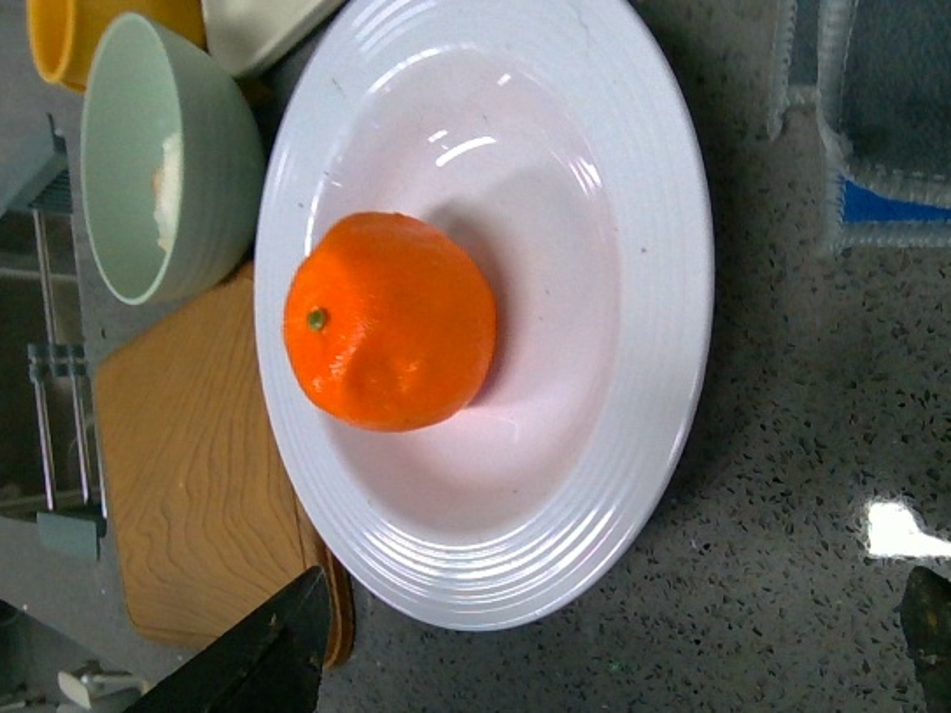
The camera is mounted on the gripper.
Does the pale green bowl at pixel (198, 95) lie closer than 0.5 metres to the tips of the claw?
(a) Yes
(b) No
a
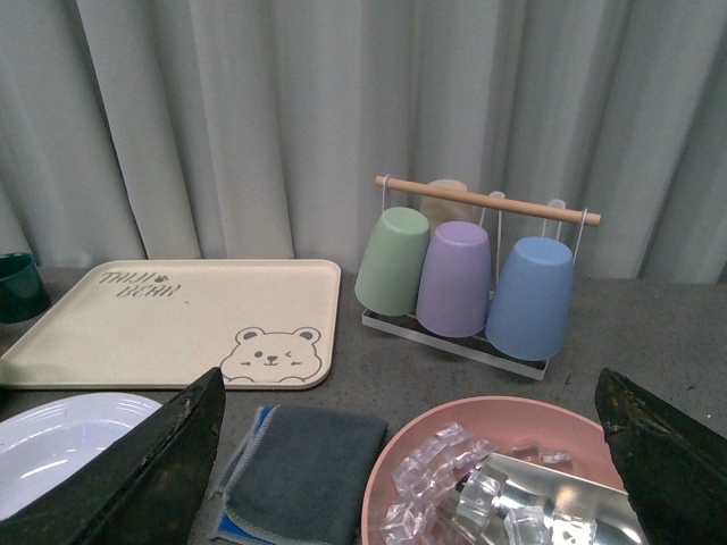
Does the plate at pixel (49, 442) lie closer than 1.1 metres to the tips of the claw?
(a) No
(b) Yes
b
